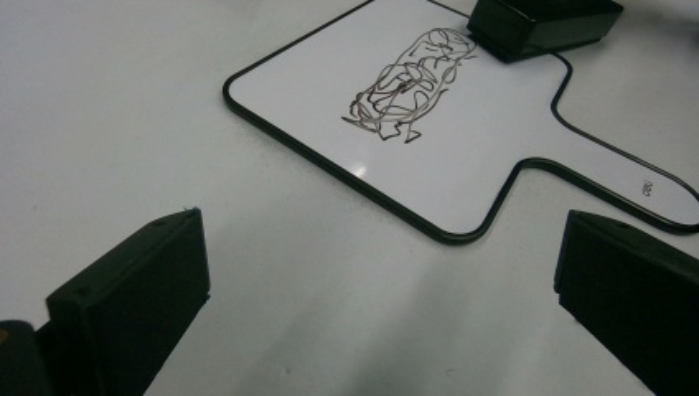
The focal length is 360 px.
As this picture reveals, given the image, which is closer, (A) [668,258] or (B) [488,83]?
(A) [668,258]

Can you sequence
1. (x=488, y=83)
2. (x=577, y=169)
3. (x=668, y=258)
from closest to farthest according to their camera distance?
(x=668, y=258) → (x=577, y=169) → (x=488, y=83)

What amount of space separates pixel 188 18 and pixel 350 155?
0.17 metres

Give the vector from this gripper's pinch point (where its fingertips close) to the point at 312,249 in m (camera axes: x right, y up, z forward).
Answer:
(-0.026, -0.015, 0.040)

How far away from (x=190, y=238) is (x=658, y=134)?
28.4 centimetres

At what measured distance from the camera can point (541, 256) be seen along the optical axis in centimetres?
16.5

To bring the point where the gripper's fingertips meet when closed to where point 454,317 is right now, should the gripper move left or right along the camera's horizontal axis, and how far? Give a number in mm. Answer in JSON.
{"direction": "right", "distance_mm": 32}

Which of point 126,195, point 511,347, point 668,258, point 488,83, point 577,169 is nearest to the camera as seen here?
point 668,258

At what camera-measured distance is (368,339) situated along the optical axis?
135 mm

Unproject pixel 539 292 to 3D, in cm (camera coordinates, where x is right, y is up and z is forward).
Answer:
(8.2, -4.1, 15.4)

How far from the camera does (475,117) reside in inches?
8.41

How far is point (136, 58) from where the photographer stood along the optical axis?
0.719 ft

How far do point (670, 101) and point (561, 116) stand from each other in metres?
0.10

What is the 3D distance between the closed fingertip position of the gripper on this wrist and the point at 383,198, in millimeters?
57

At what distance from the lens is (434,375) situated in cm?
13.0

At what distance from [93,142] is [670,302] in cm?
22.2

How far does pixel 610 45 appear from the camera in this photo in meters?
0.29

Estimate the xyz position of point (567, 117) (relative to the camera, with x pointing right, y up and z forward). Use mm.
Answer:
(140, 52, 228)

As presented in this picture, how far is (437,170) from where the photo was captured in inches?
7.26

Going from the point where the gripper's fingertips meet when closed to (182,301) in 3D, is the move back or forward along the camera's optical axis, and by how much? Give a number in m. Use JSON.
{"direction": "back", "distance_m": 0.039}

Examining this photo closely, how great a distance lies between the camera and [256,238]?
0.15 metres

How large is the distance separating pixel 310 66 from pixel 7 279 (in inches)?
7.06

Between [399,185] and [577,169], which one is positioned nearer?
[399,185]

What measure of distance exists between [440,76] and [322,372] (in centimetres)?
19.1

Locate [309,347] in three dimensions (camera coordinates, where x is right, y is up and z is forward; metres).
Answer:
(-0.015, -0.054, 0.131)

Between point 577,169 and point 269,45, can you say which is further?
point 269,45

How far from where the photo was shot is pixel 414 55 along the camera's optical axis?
9.70 inches
